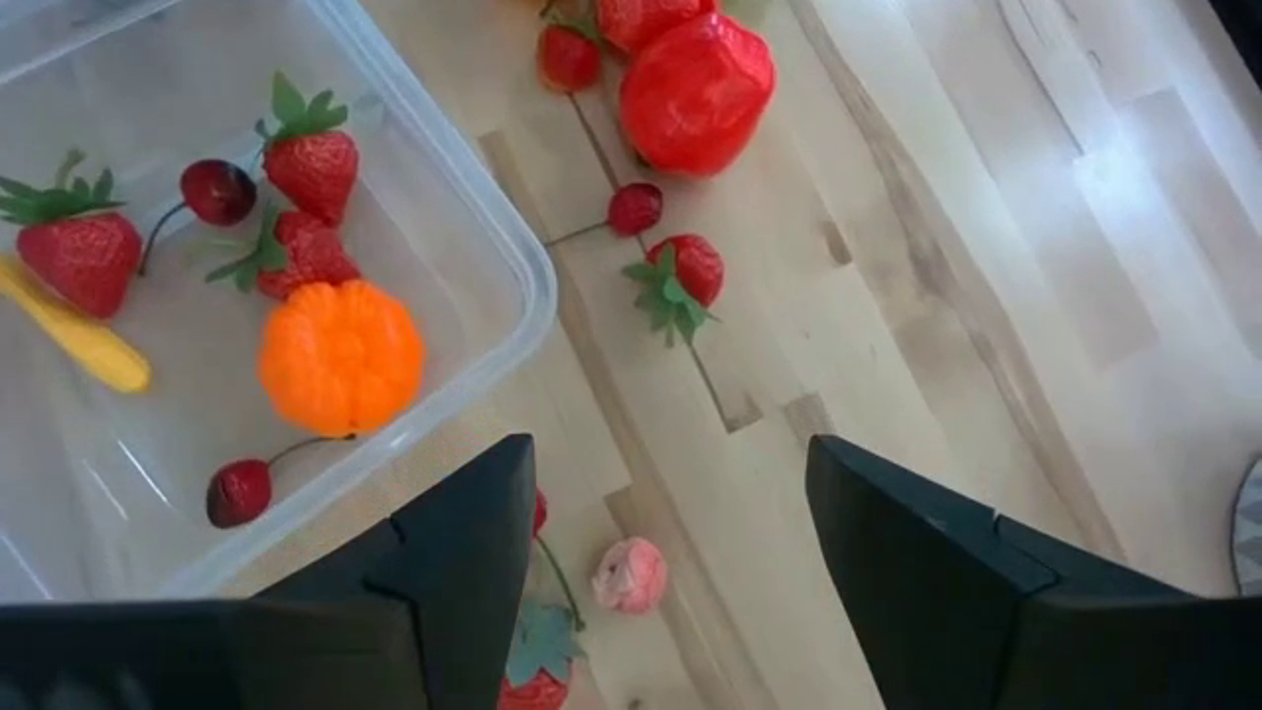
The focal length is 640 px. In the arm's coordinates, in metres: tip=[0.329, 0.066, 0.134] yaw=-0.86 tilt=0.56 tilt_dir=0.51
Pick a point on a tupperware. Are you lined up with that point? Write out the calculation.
Tupperware: at (133, 77)
Spot straight below the gripper: (608, 468)
Offset right in the image ≈ -0.188 m
Offset up in the image ≈ 0.148 m
Image right, in the arm's axes = (cos(yaw), sin(yaw)) = (cos(-0.86), sin(-0.86)) = (0.652, -0.758)
Image up, in the arm's axes = (-sin(yaw), cos(yaw)) = (0.758, 0.652)
Move = offset right · image right + offset up · image up = -0.188 · (0.652, -0.758) + 0.148 · (0.758, 0.652) = (-0.010, 0.239) m
New position = tip + move = (0.329, 0.066) + (-0.010, 0.239) = (0.319, 0.305) m
Distance to move = √((-0.010)² + 0.239²) = 0.239 m
Lined up (within 0.02 m)? 0.239 ≥ 0.02, so no
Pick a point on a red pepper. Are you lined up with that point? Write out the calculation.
Red pepper: at (699, 81)
Spot straight below the gripper: (608, 468)
Offset right in the image ≈ 0.027 m
Offset up in the image ≈ 0.139 m
Image right, in the arm's axes = (cos(yaw), sin(yaw)) = (cos(-0.86), sin(-0.86)) = (0.652, -0.758)
Image up, in the arm's axes = (-sin(yaw), cos(yaw)) = (0.758, 0.652)
Move = offset right · image right + offset up · image up = 0.027 · (0.652, -0.758) + 0.139 · (0.758, 0.652) = (0.123, 0.070) m
New position = tip + move = (0.329, 0.066) + (0.123, 0.070) = (0.452, 0.136) m
Distance to move = √(0.123² + 0.070²) = 0.142 m
Lined up (within 0.02 m)? 0.142 ≥ 0.02, so no
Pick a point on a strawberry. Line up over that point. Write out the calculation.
Strawberry: at (75, 245)
Spot straight below the gripper: (608, 468)
Offset right in the image ≈ -0.178 m
Offset up in the image ≈ 0.069 m
Image right, in the arm's axes = (cos(yaw), sin(yaw)) = (cos(-0.86), sin(-0.86)) = (0.652, -0.758)
Image up, in the arm's axes = (-sin(yaw), cos(yaw)) = (0.758, 0.652)
Move = offset right · image right + offset up · image up = -0.178 · (0.652, -0.758) + 0.069 · (0.758, 0.652) = (-0.064, 0.180) m
New position = tip + move = (0.329, 0.066) + (-0.064, 0.180) = (0.265, 0.246) m
Distance to move = √((-0.064)² + 0.180²) = 0.191 m
Lined up already (within 0.02 m)? 0.191 ≥ 0.02, so no
